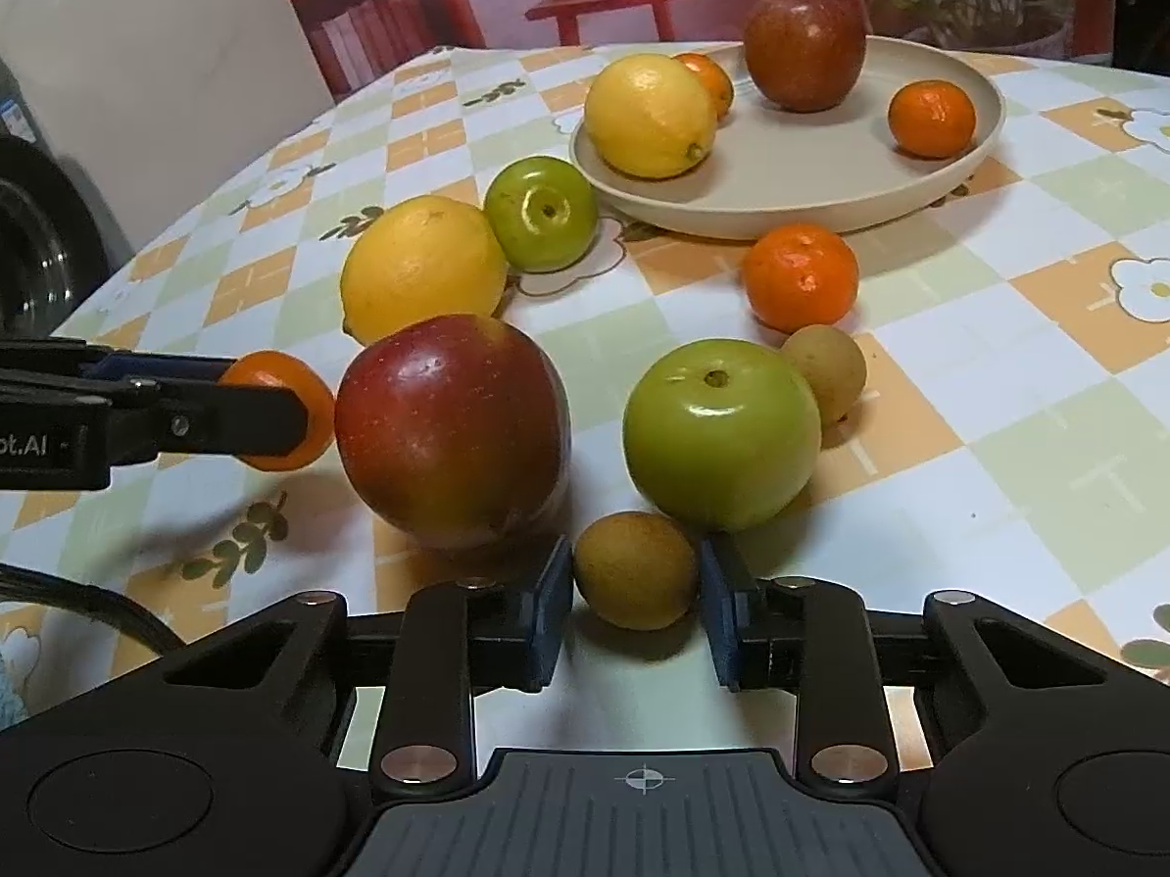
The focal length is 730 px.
How far is the large lemon seen at (650, 116) located from the shallow beige bowl seen at (829, 169), in metres? Digits only.
0.079
Set the gripper width for the green apple seen at (720, 434): how wide is it, in metres? Digits only.
0.045
Camera distance of the shallow beige bowl, in metres? Digits only.
0.295
camera to the large lemon seen at (650, 116) distance pls
Measure in metres. Digits only.
0.287
